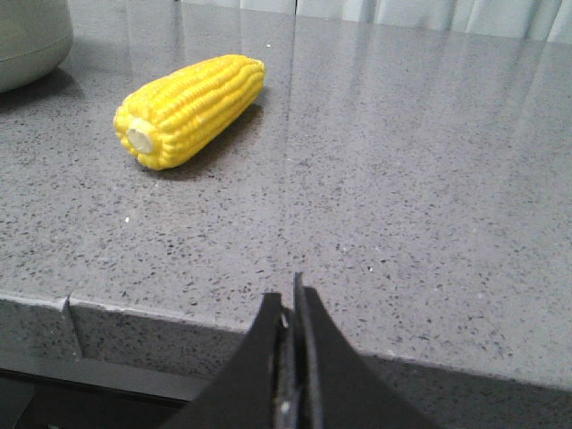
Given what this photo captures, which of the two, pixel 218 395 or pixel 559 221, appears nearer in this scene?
pixel 218 395

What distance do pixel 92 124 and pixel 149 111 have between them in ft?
0.324

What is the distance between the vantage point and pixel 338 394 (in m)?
0.069

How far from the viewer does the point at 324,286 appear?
0.203 m

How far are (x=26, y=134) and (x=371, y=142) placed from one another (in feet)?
0.804

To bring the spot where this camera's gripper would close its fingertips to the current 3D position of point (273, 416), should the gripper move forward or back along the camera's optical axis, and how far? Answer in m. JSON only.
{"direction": "back", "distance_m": 0.051}

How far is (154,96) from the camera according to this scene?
25.7cm

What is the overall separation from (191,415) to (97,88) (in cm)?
37.5

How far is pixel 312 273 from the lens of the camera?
8.26 inches

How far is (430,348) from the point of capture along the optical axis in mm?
179

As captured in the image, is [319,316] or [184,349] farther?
[184,349]

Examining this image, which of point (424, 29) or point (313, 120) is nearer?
point (313, 120)

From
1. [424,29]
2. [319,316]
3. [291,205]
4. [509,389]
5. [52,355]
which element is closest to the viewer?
[319,316]

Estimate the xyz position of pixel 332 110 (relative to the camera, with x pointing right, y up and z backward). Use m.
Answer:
(0.042, 0.081, -0.382)

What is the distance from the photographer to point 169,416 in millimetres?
211

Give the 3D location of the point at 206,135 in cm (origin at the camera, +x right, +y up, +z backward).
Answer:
(-4.8, 4.3, -27.7)

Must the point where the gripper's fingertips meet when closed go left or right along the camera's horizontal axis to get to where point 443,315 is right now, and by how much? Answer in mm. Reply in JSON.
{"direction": "right", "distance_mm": 67}

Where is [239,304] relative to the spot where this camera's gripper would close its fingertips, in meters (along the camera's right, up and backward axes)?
(-0.022, -0.011, -0.074)

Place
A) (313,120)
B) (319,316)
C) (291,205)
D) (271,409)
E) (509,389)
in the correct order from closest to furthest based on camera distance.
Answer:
(271,409), (319,316), (509,389), (291,205), (313,120)

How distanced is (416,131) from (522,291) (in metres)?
0.177

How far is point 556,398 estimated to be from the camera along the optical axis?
17.0 cm

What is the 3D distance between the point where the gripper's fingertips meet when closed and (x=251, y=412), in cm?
5.2

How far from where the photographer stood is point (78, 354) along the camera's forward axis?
0.642ft

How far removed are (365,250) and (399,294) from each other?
32mm

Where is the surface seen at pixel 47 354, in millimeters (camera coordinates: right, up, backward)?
(-105, -67, -197)

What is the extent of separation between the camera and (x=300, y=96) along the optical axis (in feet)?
1.330

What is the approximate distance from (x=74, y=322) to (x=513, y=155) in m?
0.310
